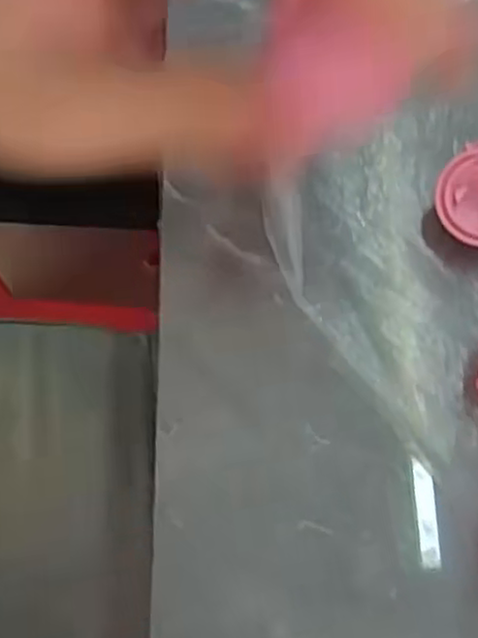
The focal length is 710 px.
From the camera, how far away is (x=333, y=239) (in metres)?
0.215

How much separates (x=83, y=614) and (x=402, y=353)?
0.701ft

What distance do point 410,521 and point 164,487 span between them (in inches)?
2.61

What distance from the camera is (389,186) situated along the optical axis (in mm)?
217

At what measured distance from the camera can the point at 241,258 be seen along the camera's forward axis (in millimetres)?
214

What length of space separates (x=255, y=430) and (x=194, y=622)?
0.050m

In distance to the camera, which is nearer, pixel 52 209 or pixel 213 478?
pixel 213 478

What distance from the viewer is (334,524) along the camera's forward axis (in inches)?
7.56

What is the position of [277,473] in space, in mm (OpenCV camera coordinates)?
(11, 41, 196)

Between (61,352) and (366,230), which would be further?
(61,352)

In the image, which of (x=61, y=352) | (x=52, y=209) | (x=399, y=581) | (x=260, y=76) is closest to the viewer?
(x=260, y=76)

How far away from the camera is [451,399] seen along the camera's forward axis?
19.8 cm

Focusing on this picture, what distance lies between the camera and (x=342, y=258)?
21.3cm

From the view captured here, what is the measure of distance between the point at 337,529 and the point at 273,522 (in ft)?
0.056

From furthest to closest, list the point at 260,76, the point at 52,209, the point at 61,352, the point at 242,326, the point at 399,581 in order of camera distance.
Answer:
1. the point at 52,209
2. the point at 61,352
3. the point at 242,326
4. the point at 399,581
5. the point at 260,76

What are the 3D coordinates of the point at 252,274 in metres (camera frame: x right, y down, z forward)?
(0.004, -0.014, 0.213)

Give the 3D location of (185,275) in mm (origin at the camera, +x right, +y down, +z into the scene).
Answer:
(-15, -13, 213)

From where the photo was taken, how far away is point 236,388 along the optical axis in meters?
0.203

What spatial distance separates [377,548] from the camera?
7.48 inches

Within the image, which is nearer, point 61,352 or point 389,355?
point 389,355

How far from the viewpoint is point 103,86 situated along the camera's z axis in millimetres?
140

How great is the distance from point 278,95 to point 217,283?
87 millimetres

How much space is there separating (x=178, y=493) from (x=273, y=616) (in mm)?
39
